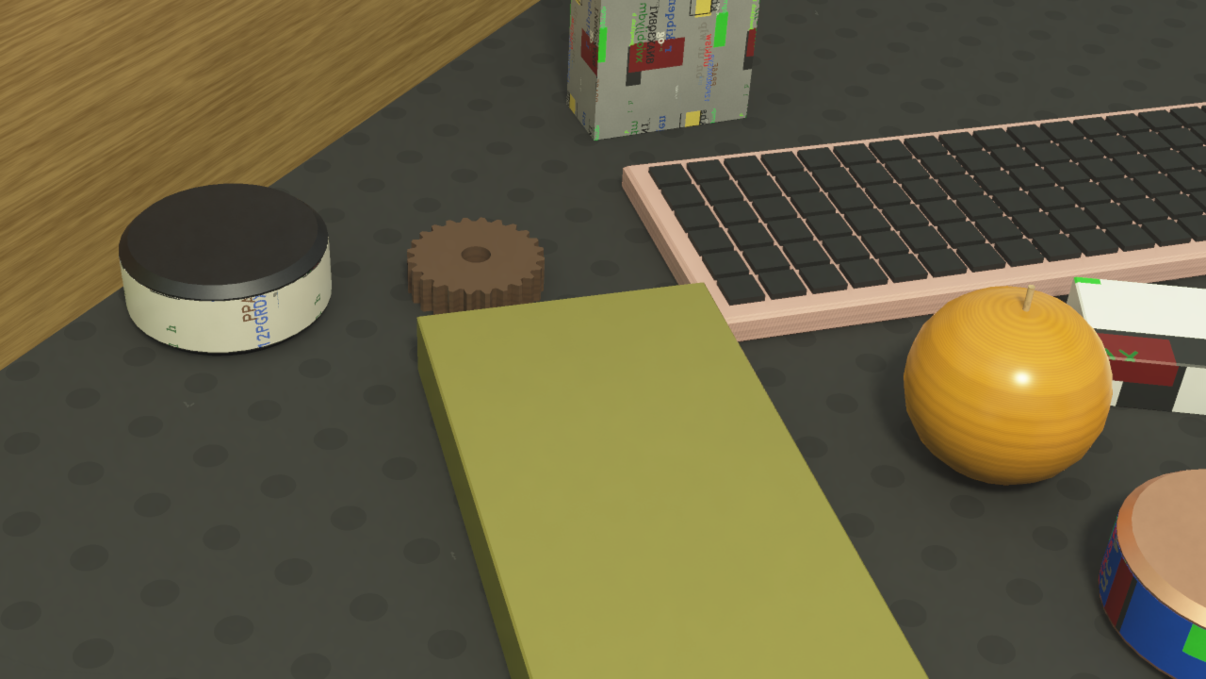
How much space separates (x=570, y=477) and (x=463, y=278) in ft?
0.472

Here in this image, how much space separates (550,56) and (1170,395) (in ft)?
1.281

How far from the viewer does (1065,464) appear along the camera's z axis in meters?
0.583

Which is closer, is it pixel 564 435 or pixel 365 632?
pixel 365 632

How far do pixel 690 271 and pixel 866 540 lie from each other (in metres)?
0.161

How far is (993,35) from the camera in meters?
0.926

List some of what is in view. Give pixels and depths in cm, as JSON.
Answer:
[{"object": "can", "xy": [225, 269], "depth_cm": 63.7}]

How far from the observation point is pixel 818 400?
2.117 feet

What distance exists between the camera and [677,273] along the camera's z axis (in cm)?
70.1

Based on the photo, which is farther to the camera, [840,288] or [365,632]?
[840,288]

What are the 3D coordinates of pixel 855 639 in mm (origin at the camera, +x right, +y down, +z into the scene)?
(80, 95, 504)

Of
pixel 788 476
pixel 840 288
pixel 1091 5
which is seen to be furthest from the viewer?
pixel 1091 5

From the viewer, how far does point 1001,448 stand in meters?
0.572

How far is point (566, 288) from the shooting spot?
70.0 cm

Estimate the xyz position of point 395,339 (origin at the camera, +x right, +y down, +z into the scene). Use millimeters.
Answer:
(-87, 0, 664)

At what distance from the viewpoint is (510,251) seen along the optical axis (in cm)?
69.1

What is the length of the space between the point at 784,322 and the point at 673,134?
0.176 metres

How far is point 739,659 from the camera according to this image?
1.624 feet
